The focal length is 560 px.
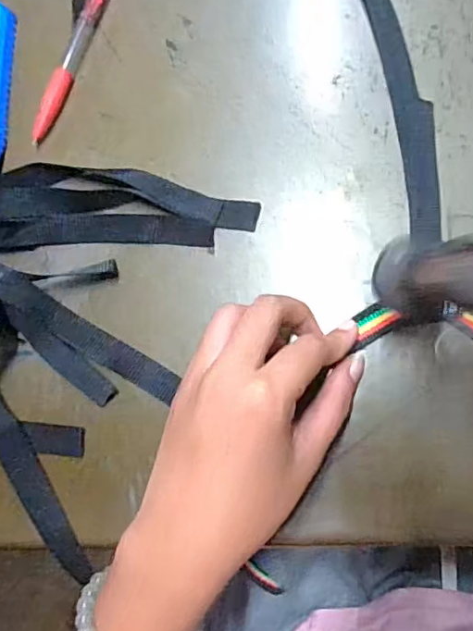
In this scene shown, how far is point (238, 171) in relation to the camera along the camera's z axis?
0.321 metres

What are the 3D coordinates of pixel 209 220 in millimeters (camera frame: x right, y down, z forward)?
(-14, -54, 318)

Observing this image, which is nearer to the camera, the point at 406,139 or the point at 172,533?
the point at 172,533

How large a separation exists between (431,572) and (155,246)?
0.294m

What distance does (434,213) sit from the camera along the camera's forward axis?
29.4cm

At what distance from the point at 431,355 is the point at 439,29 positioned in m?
0.186

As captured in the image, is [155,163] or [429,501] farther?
[155,163]

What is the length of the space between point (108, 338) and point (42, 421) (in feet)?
0.194

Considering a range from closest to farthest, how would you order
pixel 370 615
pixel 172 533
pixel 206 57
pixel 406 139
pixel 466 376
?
pixel 172 533 < pixel 466 376 < pixel 406 139 < pixel 206 57 < pixel 370 615

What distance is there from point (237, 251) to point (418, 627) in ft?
0.887

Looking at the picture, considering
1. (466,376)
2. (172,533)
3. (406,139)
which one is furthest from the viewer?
(406,139)

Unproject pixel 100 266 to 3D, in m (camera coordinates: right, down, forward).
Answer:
(-0.077, -0.028, 0.325)

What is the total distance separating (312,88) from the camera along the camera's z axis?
12.64 inches

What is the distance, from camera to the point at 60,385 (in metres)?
0.322

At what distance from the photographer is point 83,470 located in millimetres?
315

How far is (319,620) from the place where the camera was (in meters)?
0.377

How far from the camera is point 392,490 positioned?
283 mm

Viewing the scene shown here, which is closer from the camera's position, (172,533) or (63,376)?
(172,533)

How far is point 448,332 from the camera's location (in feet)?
0.912

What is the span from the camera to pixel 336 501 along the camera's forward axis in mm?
287

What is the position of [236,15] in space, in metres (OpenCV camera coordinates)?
(0.001, -0.182, 0.338)

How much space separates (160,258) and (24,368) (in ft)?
0.324

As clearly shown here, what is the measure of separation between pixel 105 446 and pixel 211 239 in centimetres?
12.9
